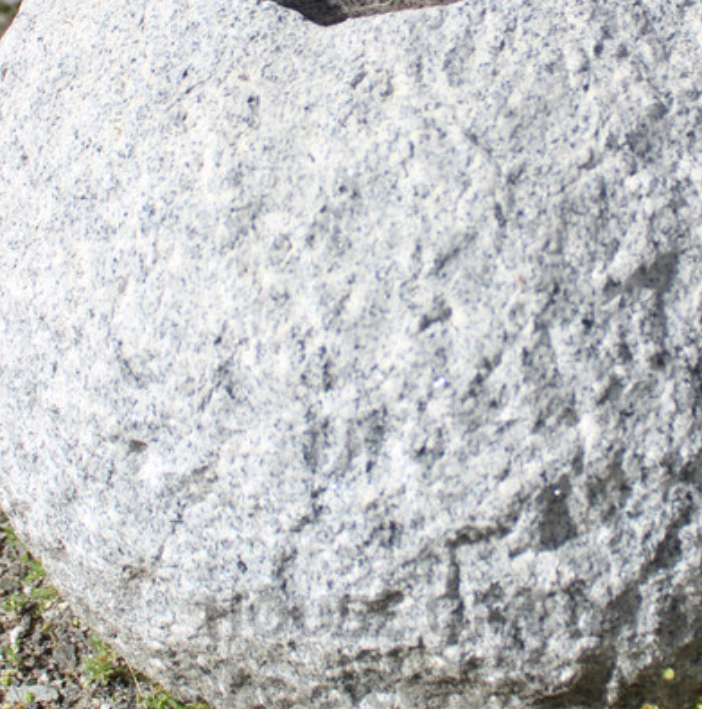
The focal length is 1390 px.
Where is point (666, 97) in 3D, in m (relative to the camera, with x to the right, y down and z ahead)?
(0.40, -0.33, 1.75)

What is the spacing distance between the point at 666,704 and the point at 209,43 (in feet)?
3.79

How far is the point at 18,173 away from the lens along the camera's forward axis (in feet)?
6.67

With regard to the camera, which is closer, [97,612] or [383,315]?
[383,315]

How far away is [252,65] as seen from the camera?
1.82 metres

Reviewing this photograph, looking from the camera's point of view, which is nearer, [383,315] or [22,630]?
[383,315]

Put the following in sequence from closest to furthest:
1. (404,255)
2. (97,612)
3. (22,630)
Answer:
(404,255) < (97,612) < (22,630)

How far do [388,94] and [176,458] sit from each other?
56 centimetres

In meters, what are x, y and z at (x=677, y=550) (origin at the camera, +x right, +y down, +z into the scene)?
(0.43, 0.26, 1.82)

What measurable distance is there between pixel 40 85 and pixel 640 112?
89 centimetres

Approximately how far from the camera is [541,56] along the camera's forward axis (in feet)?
5.71

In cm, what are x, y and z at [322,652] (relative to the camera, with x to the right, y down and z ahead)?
(-4, 41, 193)

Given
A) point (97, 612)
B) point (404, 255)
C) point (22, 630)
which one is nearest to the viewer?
point (404, 255)

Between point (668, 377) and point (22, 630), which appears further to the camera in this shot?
point (22, 630)

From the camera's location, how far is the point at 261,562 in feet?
6.13

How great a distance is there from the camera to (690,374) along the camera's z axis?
1.74 metres

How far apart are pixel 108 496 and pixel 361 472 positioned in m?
0.40

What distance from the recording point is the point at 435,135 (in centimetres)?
172

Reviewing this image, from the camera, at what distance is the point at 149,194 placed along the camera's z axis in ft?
6.06

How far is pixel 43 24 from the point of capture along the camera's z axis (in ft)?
6.99

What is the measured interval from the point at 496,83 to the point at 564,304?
29 centimetres

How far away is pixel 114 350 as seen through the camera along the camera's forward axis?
6.16 ft

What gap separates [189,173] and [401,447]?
1.48 ft
